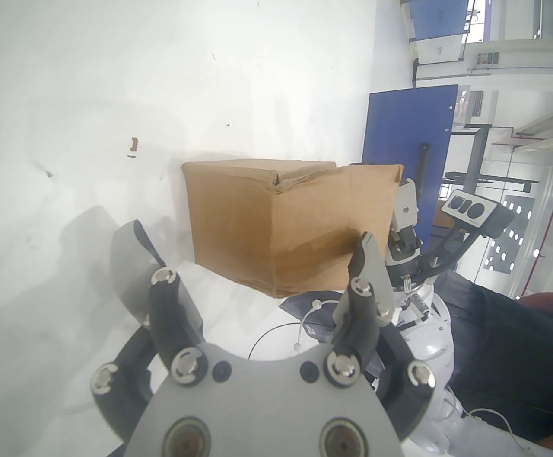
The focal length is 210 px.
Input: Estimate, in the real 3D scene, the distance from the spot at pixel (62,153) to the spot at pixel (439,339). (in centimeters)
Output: 41.9 centimeters.
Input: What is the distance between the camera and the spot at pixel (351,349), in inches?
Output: 2.6 inches.
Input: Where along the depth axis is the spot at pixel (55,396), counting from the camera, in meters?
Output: 0.104 meters.
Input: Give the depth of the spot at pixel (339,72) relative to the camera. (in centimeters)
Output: 32.9 centimeters.
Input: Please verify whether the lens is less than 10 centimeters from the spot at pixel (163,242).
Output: No.
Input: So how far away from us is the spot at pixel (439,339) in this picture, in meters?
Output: 0.266 meters.
